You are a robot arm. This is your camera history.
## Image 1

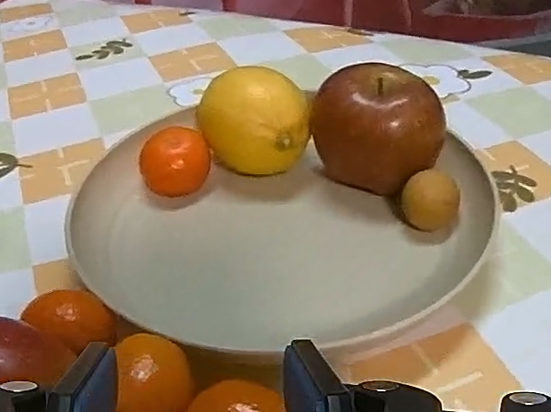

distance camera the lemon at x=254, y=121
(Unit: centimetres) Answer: Around 32.4 cm.
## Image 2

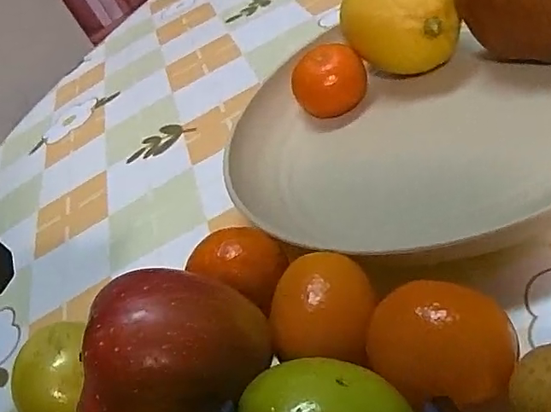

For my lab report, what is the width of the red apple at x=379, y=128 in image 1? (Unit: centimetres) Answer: 6.6 cm or so.
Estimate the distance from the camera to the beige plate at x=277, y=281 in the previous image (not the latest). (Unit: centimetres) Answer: The depth is 28.8 cm.
